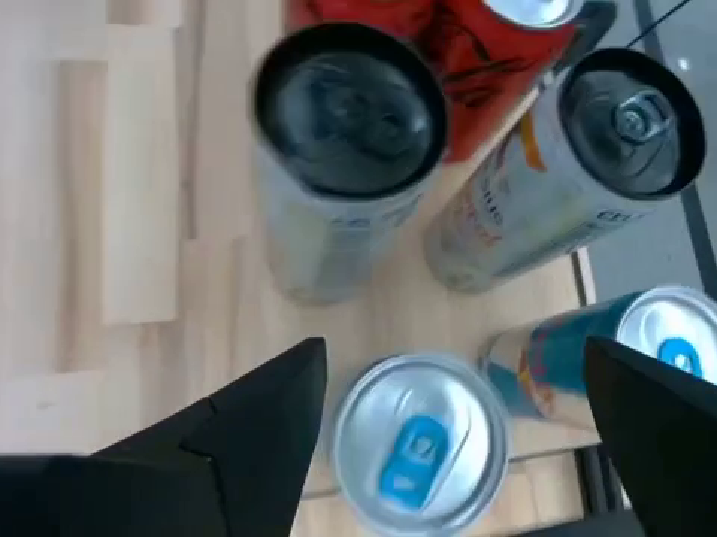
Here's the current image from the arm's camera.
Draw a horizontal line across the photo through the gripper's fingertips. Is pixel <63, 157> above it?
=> yes
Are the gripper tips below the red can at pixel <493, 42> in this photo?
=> yes
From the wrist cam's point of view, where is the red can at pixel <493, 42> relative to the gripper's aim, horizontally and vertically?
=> 0.023 metres to the right, then 0.075 metres up
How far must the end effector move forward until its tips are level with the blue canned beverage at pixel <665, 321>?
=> ~0.051 metres
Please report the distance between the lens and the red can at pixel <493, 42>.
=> ~0.204 metres
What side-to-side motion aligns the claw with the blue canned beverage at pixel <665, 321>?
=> 0.075 metres to the right
